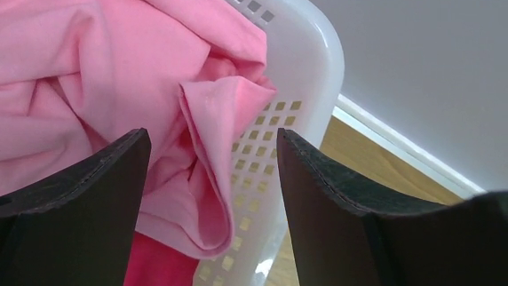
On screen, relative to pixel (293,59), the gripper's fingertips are lower.
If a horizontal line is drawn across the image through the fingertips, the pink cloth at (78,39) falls above it.
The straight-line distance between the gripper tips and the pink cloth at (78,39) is 7.3 cm.
